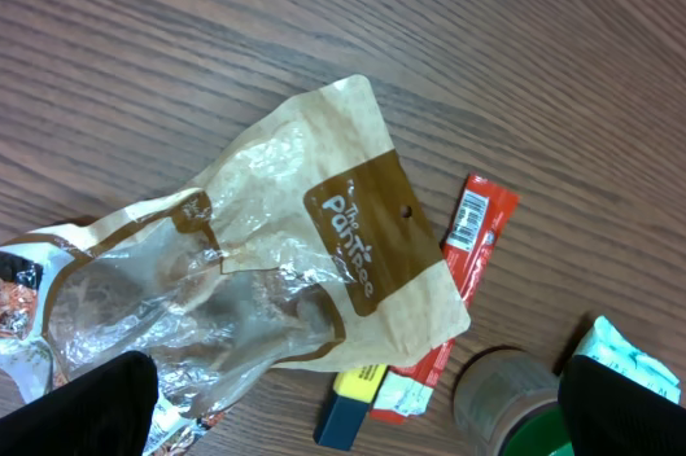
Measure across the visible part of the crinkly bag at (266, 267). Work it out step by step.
Real size ≈ 21.3 cm
Edges: (11, 377), (418, 203)
Size in the image = √((418 - 11)² + (377 - 203)²) = 443 px
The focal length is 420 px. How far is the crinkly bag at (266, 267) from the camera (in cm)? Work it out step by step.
Distance = focal length · real size / size in the image = 420 · 21.3 / 443 = 20.2 cm
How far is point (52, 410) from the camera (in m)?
0.066
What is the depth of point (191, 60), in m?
0.205
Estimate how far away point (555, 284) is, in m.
0.265
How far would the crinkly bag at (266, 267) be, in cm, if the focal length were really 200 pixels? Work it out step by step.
Distance = focal length · real size / size in the image = 200 · 21.3 / 443 = 9.6 cm
